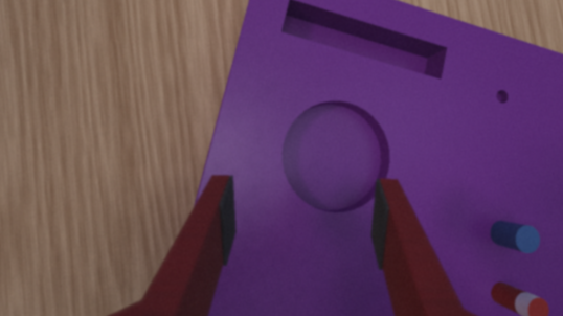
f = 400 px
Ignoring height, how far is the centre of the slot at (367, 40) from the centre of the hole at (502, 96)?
About 0.071 metres

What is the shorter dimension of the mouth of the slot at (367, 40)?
About 0.016 metres

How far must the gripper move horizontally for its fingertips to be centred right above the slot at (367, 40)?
About 0.079 metres

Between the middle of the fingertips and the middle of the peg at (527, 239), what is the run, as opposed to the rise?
About 0.105 metres

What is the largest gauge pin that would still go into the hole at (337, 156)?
About 0.048 metres

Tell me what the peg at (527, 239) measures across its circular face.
About 0.012 metres

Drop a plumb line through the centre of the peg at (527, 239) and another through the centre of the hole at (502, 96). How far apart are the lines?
About 0.064 metres

